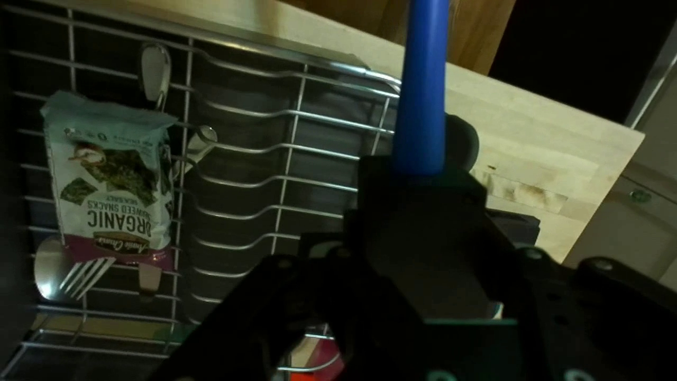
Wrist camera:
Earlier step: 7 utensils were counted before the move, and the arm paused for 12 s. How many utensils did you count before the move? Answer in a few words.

7 utensils

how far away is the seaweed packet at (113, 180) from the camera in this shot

29.5 cm

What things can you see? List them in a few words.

Wire rack, snack packet, fork, other cutlery, blue rod, wooden surface

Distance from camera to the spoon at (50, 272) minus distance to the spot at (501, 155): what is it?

-8.4 cm

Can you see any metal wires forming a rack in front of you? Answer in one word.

Yes

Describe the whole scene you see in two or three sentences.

A metal wire rack holds a seaweed snack packet and some metal cutlery, including a fork. A pale wooden surface runs along the rack's upper right side. Dark gripper parts and an upright blue rod block much of the right and lower view.

